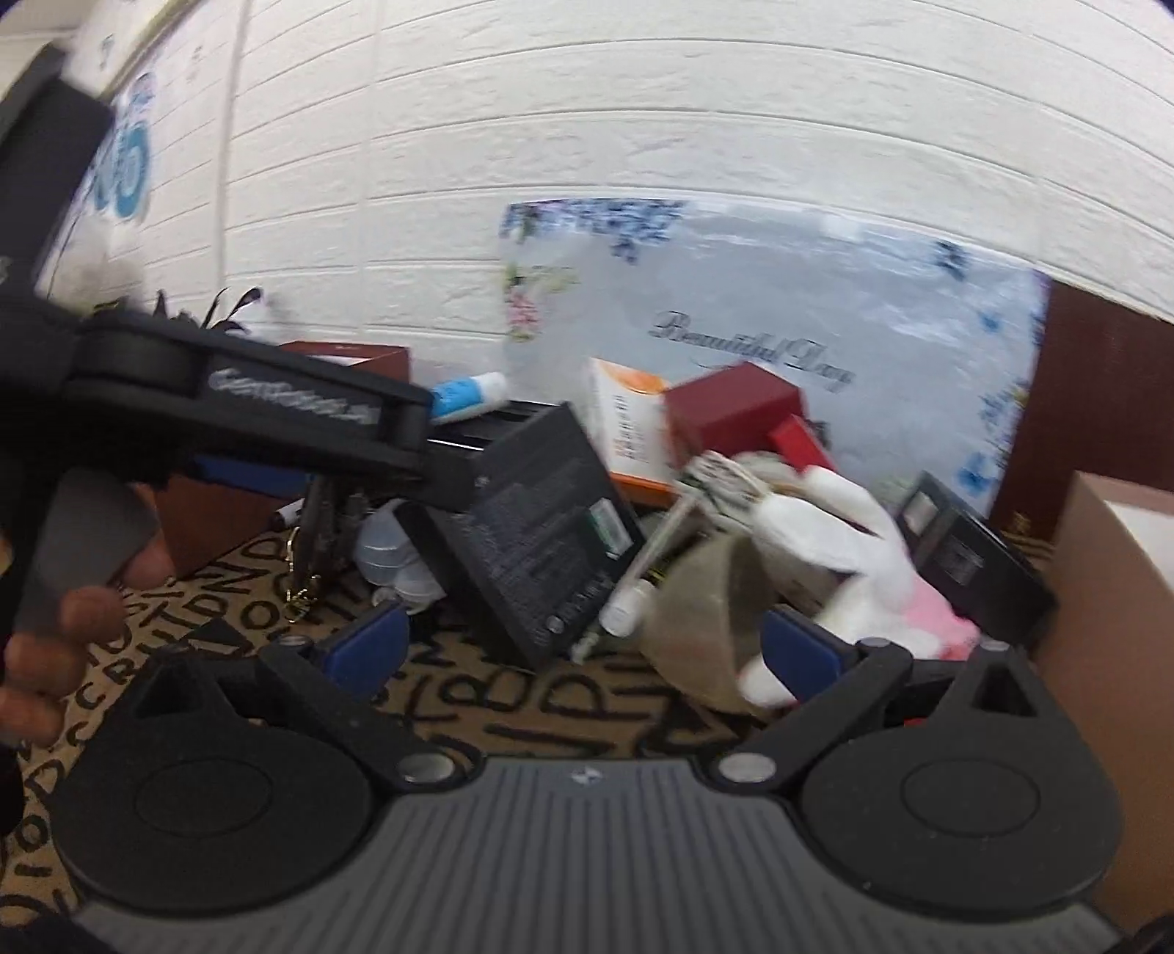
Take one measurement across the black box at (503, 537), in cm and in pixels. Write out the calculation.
Real size ≈ 10.3 cm
Edge pixels: (438, 580), (607, 471)
Apparent size = √((607 − 438)² + (580 − 471)²) = 201 px
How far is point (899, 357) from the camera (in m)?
0.37
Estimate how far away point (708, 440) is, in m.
0.30
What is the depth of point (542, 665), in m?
0.25
